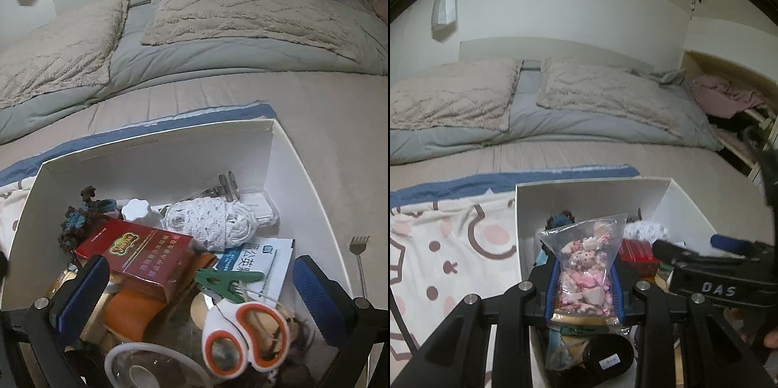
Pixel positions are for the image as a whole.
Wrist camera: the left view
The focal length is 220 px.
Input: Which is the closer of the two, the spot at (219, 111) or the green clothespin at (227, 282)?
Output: the green clothespin at (227, 282)
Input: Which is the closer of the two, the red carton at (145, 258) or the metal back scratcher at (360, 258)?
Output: the red carton
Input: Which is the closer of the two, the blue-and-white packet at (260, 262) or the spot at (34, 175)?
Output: the blue-and-white packet at (260, 262)
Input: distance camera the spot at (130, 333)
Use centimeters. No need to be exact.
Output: approximately 12 centimeters
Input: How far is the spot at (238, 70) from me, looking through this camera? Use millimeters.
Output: approximately 497 millimeters
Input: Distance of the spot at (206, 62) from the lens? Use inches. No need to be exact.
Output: approximately 19 inches
